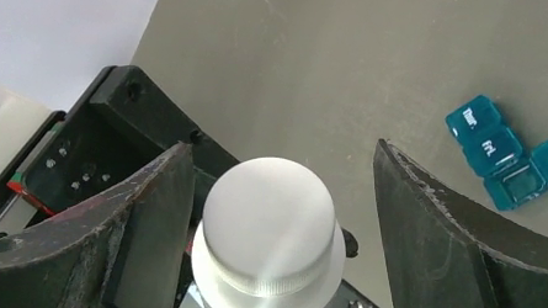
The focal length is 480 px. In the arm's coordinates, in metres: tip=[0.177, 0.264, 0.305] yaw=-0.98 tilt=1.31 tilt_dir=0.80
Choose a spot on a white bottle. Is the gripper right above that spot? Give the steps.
White bottle: pixel (267, 244)
Spot straight below the gripper: (288, 154)
Error right in the image ≈ -0.002 m
Error up in the image ≈ -0.028 m
Image right, in the arm's axes = (cos(yaw), sin(yaw)) = (cos(-0.98), sin(-0.98)) = (0.557, -0.830)
Image up, in the arm's axes = (-sin(yaw), cos(yaw)) = (0.830, 0.557)
Move = error right × image right + error up × image up = -0.002 × (0.557, -0.830) + (-0.028) × (0.830, 0.557) = (-0.024, -0.014) m
New position = tip + move = (0.177, 0.264) + (-0.024, -0.014) = (0.153, 0.250) m
Length of the move = √((-0.024)² + (-0.014)²) = 0.028 m
Lined up (within 0.02 m)? 0.028 ≥ 0.02, so no
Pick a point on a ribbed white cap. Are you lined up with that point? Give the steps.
Ribbed white cap: pixel (267, 210)
Spot straight below the gripper: (288, 154)
Error right in the image ≈ -0.002 m
Error up in the image ≈ -0.018 m
Image right, in the arm's axes = (cos(yaw), sin(yaw)) = (cos(-0.98), sin(-0.98)) = (0.557, -0.830)
Image up, in the arm's axes = (-sin(yaw), cos(yaw)) = (0.830, 0.557)
Move = error right × image right + error up × image up = -0.002 × (0.557, -0.830) + (-0.018) × (0.830, 0.557) = (-0.016, -0.008) m
New position = tip + move = (0.177, 0.264) + (-0.016, -0.008) = (0.161, 0.256) m
Length of the move = √((-0.016)² + (-0.008)²) = 0.018 m
Lined up (within 0.02 m)? 0.018 < 0.02, so yes
